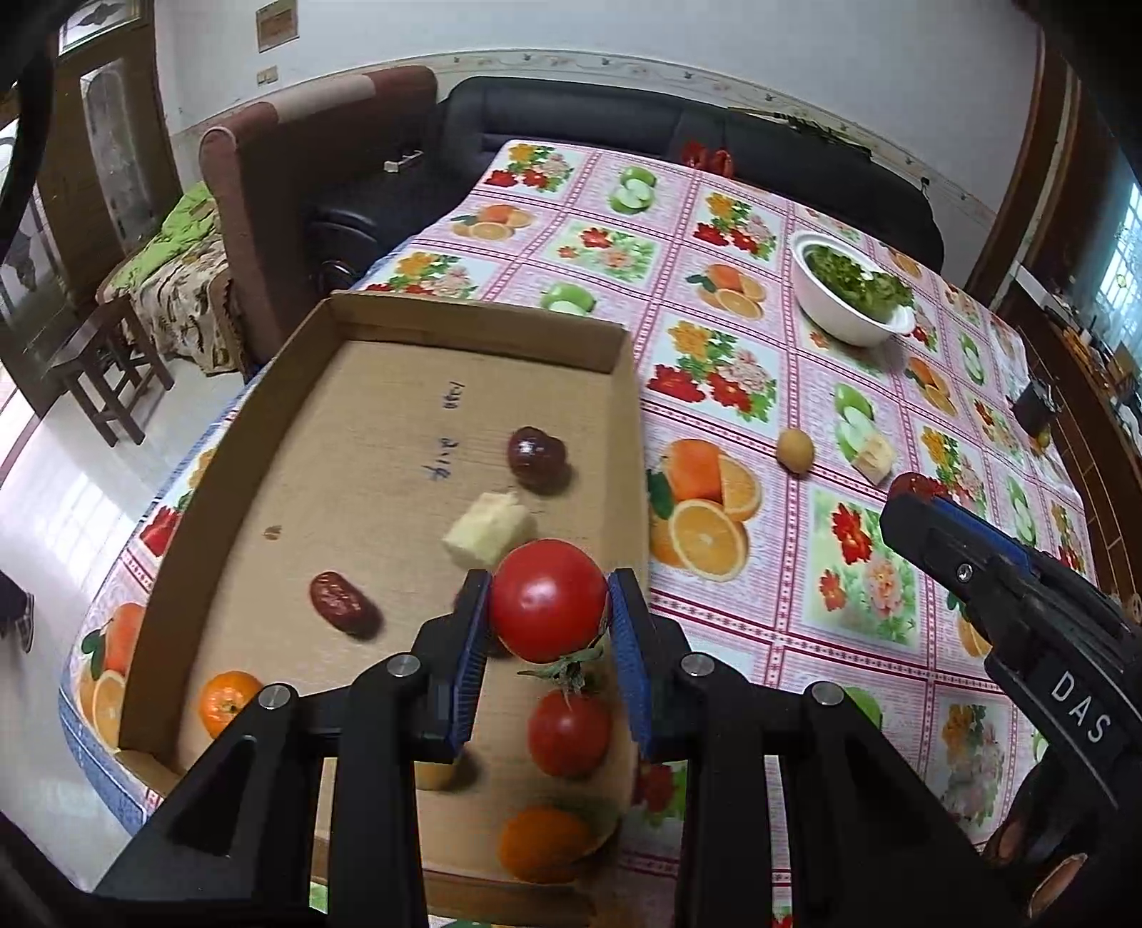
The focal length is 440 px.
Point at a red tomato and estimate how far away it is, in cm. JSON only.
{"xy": [548, 598], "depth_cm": 10.4}
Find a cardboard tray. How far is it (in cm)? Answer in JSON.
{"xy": [400, 333], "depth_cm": 27.7}
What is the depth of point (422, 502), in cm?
21.3
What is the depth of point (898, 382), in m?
0.316
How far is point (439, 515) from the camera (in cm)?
21.0
